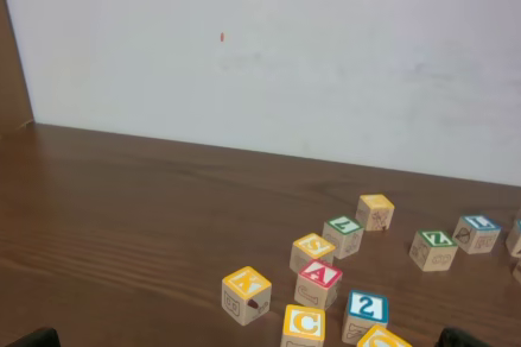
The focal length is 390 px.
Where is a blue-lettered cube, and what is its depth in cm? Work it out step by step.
Location: (367, 310)
Opposite edges: (344, 315), (387, 323)
Size in pixels = √((387 − 344)² + (323 − 315)²) = 44 px
Real size ≈ 3.1 cm
Depth = focal length × real size / size in pixels = 390 × 3.1 / 44 = 27.5 cm
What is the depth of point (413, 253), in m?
0.400
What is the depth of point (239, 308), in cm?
30.9
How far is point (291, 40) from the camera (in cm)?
54.1
